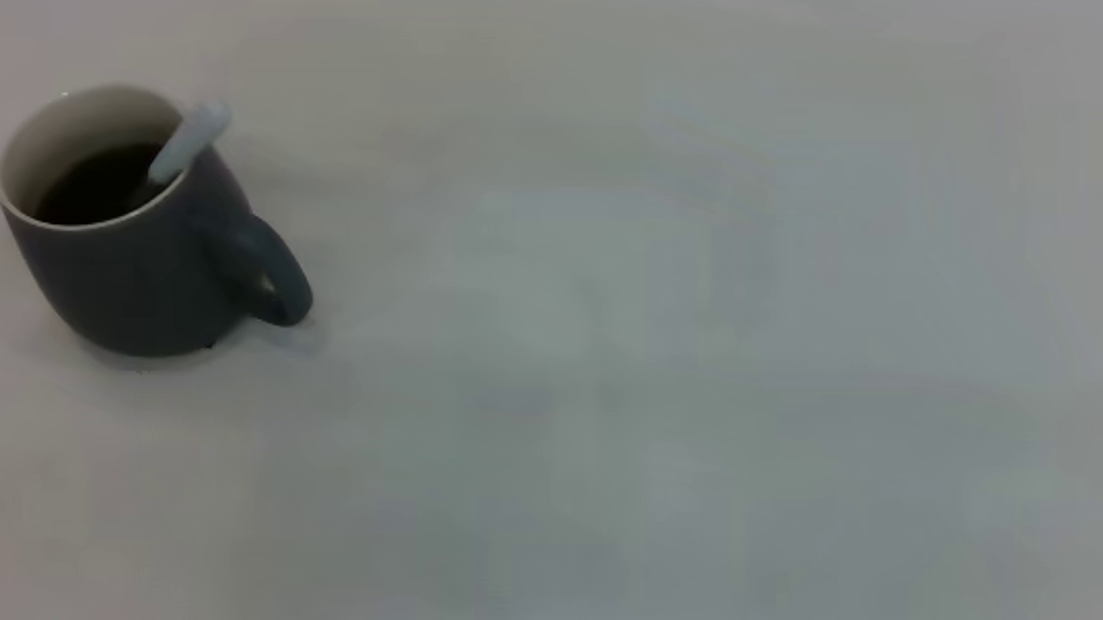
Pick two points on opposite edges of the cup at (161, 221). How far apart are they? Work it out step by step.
Physical size ≈ 9.8 cm
Endpoints: (50, 304), (230, 170)
Size in pixels = √((230 - 50)² + (304 - 170)²) = 224 px
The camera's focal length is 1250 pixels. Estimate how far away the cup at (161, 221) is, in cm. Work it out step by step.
Distance from the camera = focal length · physical size / size in pixels = 1250 · 9.8 / 224 = 54.7 cm
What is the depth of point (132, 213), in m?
0.499
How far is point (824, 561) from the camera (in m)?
0.524
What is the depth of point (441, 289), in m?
0.597
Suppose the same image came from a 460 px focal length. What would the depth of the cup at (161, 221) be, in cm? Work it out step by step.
Distance from the camera = focal length · physical size / size in pixels = 460 · 9.8 / 224 = 20.1 cm
